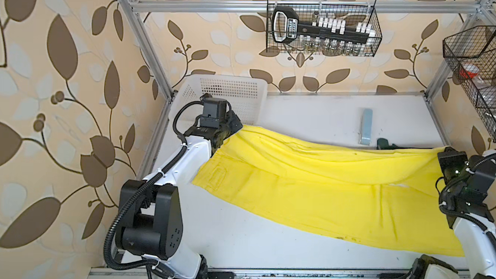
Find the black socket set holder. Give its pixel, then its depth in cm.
(287, 26), 86.4 cm
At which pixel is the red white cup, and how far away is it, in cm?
(468, 71), 82.5 cm
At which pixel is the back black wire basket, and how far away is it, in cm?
(301, 23), 85.1 cm
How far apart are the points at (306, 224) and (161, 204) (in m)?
0.53
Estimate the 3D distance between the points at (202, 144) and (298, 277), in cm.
47.9
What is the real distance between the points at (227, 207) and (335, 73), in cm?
69.3
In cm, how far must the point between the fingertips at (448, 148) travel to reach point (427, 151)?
5.9
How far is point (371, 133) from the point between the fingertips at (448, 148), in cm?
28.9
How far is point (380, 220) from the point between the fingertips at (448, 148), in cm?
30.5
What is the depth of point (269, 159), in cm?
95.2
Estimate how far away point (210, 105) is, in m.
0.70
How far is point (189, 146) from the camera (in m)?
0.60
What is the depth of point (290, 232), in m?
0.86
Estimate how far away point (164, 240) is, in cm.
45.2
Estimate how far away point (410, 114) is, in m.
1.17
